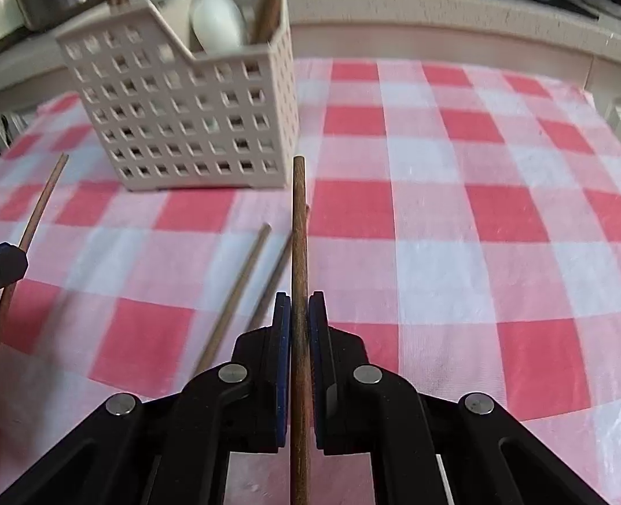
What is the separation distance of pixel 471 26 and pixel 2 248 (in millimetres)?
492

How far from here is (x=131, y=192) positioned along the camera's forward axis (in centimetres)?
26.8

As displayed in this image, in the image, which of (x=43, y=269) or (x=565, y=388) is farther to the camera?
(x=43, y=269)

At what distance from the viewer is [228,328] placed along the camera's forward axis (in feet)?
0.62

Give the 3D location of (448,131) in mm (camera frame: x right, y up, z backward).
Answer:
(125, 106, -291)

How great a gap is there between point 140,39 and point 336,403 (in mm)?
207

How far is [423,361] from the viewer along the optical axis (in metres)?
0.17

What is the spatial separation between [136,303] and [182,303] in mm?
32

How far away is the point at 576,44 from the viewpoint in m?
0.32

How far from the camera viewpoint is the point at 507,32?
0.33 meters

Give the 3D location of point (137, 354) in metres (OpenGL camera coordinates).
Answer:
(-0.096, -0.059, -0.179)

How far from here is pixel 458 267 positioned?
202 millimetres

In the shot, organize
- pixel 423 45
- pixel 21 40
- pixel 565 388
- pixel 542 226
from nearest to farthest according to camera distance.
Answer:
1. pixel 565 388
2. pixel 542 226
3. pixel 423 45
4. pixel 21 40

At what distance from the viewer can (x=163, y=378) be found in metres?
0.17

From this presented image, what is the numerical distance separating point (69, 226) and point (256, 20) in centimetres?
22.0

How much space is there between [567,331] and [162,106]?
286 mm

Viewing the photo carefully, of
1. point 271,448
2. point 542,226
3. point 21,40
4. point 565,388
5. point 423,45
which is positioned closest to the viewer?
point 271,448

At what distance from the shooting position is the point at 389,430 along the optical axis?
0.07m

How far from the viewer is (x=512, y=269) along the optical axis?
197 mm

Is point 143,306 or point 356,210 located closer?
point 143,306

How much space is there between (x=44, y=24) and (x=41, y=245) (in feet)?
2.26

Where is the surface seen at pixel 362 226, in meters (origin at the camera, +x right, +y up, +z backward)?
(0.034, 0.017, -0.228)

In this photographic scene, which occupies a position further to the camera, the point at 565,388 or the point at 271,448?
the point at 565,388
